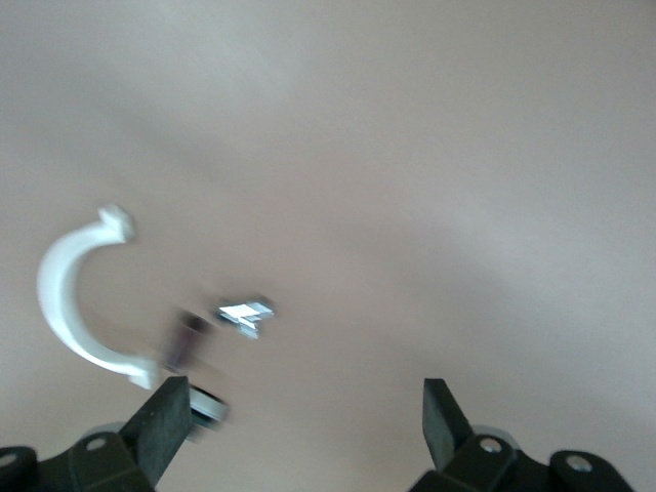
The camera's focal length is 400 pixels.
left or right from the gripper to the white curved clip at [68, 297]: Left
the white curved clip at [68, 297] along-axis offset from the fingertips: 10.8 inches
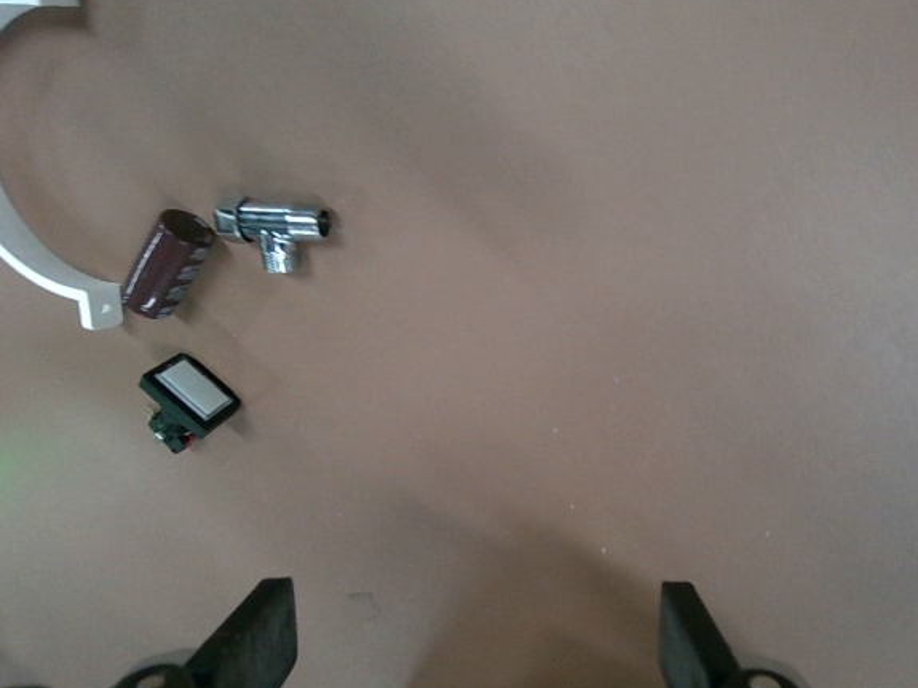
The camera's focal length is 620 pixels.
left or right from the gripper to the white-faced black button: Left
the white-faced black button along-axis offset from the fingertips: 8.3 inches
